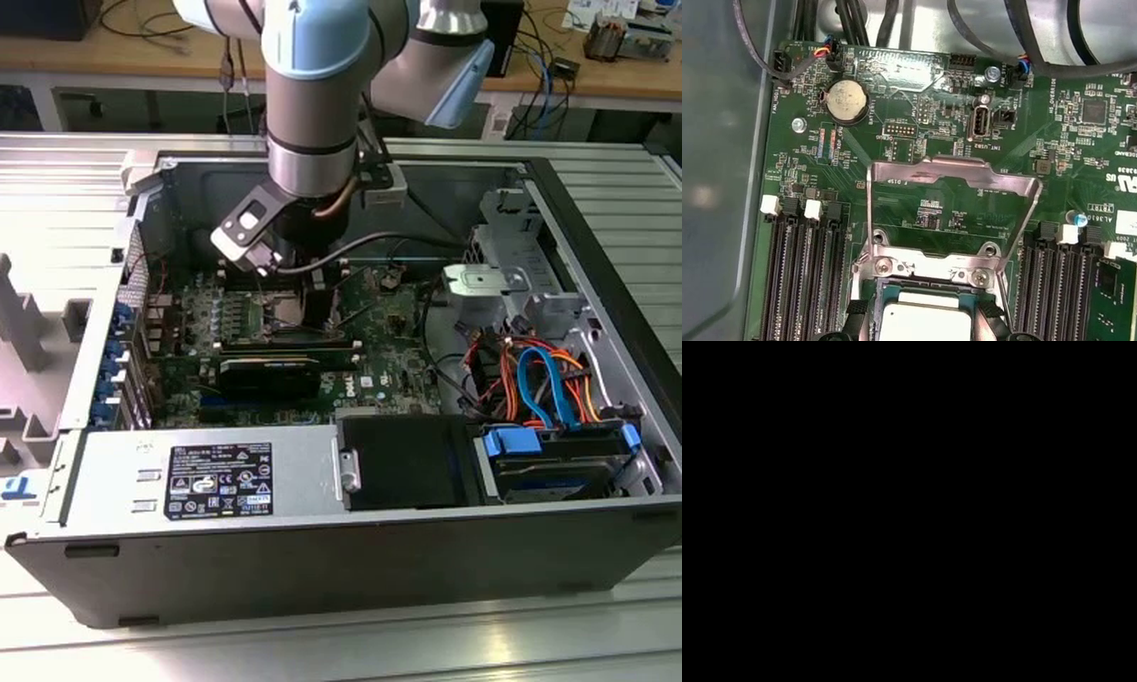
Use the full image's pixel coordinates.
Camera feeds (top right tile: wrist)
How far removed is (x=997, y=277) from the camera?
0.16 m

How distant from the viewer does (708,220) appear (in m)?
0.13

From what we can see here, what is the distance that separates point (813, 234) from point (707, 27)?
3.83 inches

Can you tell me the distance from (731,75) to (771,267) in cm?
9.2

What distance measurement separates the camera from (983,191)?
16.4 cm

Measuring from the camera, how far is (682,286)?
11.6 centimetres

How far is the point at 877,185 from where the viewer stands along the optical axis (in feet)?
0.55

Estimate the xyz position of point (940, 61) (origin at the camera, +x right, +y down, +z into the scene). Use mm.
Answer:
(15, -55, 166)

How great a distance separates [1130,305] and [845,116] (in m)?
0.14

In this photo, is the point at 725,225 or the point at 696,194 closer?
the point at 696,194

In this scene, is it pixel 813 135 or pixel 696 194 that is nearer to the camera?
pixel 696 194

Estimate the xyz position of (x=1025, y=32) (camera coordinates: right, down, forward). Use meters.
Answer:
(0.044, -0.052, 0.125)

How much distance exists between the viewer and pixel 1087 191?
163 mm

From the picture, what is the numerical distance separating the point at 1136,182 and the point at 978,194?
7.8cm

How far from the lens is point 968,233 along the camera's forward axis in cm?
16.3

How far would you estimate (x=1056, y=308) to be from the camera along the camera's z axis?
0.517ft

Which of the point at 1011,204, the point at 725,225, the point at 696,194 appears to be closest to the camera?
the point at 696,194

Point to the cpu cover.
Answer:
(954,169)
